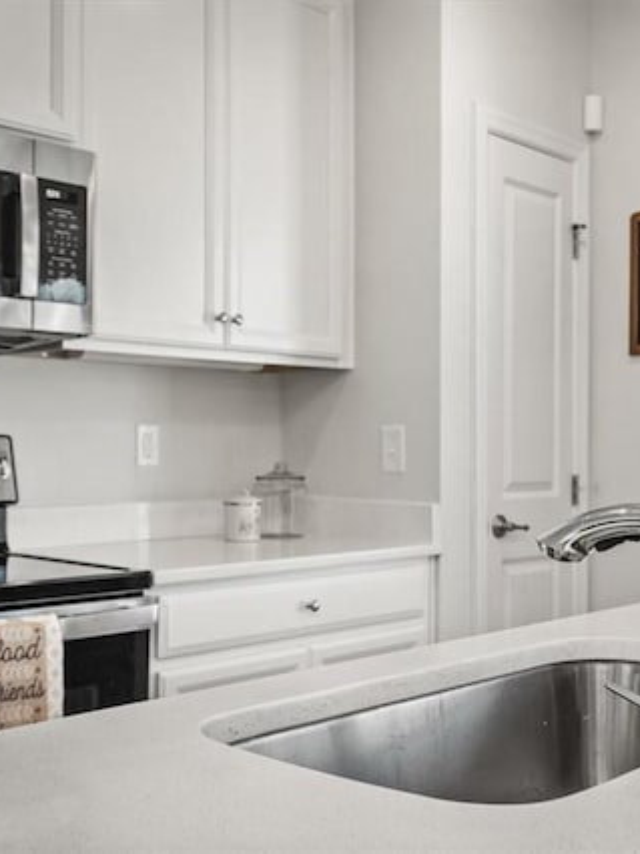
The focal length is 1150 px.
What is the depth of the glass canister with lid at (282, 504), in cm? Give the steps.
Endpoints: (279, 462), (278, 538)
Real span ≈ 22.1 cm
Span in the image = √((279 − 278)² + (538 − 462)²) = 76 px
Distance = focal length × real span ÷ span in the image = 1150 × 22.1 ÷ 76 = 334.4 cm
